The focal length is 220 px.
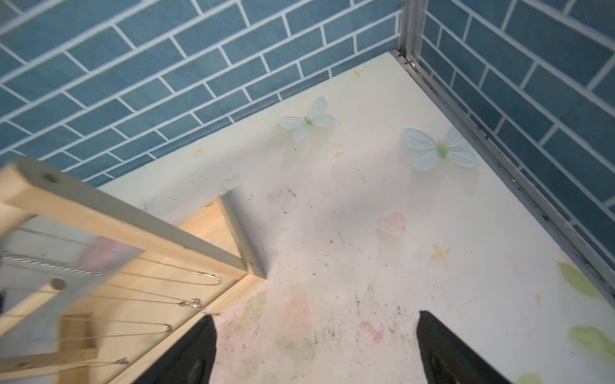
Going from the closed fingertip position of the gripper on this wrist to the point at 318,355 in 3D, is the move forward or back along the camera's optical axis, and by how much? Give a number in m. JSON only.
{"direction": "forward", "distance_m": 0.170}

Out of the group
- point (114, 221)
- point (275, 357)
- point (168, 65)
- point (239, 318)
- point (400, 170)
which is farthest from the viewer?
point (168, 65)

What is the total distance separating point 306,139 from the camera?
0.421 metres

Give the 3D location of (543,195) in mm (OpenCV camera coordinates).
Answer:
(327, -6, 302)

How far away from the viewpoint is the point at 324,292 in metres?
0.294

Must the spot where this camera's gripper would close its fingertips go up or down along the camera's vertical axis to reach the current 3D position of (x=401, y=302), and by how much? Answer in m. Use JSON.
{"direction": "down", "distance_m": 0.068}

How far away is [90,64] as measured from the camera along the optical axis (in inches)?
14.67

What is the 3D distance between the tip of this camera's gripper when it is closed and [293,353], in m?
0.221

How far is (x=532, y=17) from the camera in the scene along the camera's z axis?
0.261 metres

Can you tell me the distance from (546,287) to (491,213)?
0.089m

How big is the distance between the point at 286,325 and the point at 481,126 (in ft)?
1.459

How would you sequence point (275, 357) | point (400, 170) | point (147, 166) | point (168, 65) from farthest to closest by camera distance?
point (147, 166), point (168, 65), point (400, 170), point (275, 357)

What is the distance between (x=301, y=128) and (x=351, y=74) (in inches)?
6.48

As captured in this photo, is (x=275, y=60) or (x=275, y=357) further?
(x=275, y=60)

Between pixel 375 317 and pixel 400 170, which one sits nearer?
pixel 375 317

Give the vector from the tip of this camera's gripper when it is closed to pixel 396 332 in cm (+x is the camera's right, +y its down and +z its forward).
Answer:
(10.0, 9.6, 15.9)

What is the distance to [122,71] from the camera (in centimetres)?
39.2

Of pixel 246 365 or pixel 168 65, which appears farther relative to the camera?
pixel 168 65

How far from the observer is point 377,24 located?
0.414 metres

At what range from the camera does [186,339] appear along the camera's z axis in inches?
3.04

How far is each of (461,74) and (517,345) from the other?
0.401 meters

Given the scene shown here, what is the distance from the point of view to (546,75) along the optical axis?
265mm

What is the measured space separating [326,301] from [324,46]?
0.434 meters

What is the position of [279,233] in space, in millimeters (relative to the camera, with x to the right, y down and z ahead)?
(-50, 52, 347)

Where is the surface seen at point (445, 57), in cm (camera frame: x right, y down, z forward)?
(26.2, -25.6, 41.7)

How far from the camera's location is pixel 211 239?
0.374 m

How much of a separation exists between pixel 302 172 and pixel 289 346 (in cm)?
24.7
